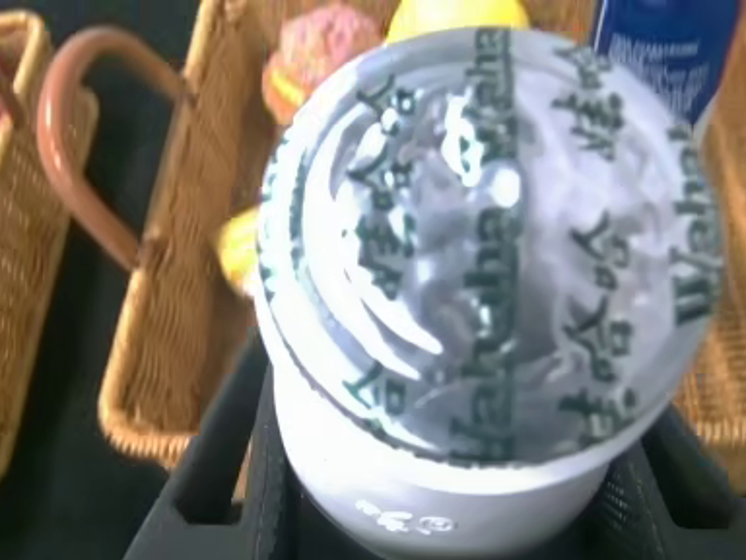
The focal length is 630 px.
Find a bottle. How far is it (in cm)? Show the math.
Pixel: (665, 37)
Edges: (591, 34), (723, 71)
Size in pixels = √((723 - 591)² + (71 - 34)²) = 137 px
True size ≈ 4.4 cm
Distance from the camera = focal length × true size / size in pixels = 630 × 4.4 / 137 = 20.2 cm
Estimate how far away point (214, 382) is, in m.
0.32
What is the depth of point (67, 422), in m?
0.33
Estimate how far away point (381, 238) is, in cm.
7.1
